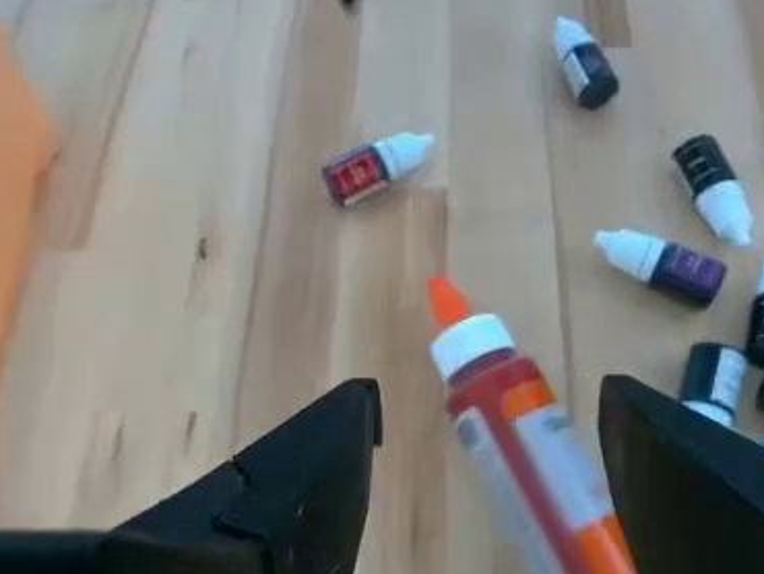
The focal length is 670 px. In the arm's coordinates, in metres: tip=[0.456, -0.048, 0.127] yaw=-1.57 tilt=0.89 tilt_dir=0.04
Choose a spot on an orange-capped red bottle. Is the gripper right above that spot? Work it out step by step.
Orange-capped red bottle: at (542, 475)
Going straight down, the gripper lands at: (477, 552)
Error right in the image ≈ 0.019 m
Error up in the image ≈ 0.016 m
Image right, in the arm's axes = (cos(yaw), sin(yaw)) = (cos(-1.57), sin(-1.57)) = (0.001, -1.000)
Image up, in the arm's axes = (-sin(yaw), cos(yaw)) = (1.000, 0.001)
Move = error right × image right + error up × image up = 0.019 × (0.001, -1.000) + 0.016 × (1.000, 0.001) = (0.016, -0.019) m
Target = tip + move = (0.456, -0.048) + (0.016, -0.019) = (0.472, -0.067) m
Length of the move = √(0.016² + (-0.019)²) = 0.025 m
Lined up (within 0.02 m)? 0.025 ≥ 0.02, so no
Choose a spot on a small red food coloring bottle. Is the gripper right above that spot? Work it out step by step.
Small red food coloring bottle: at (380, 162)
Going straight down, the gripper lands at: (477, 552)
Error right in the image ≈ -0.035 m
Error up in the image ≈ 0.146 m
Image right, in the arm's axes = (cos(yaw), sin(yaw)) = (cos(-1.57), sin(-1.57)) = (0.001, -1.000)
Image up, in the arm's axes = (-sin(yaw), cos(yaw)) = (1.000, 0.001)
Move = error right × image right + error up × image up = -0.035 × (0.001, -1.000) + 0.146 × (1.000, 0.001) = (0.146, 0.035) m
Target = tip + move = (0.456, -0.048) + (0.146, 0.035) = (0.602, -0.013) m
Length of the move = √(0.146² + 0.035²) = 0.150 m
Lined up (within 0.02 m)? 0.150 ≥ 0.02, so no
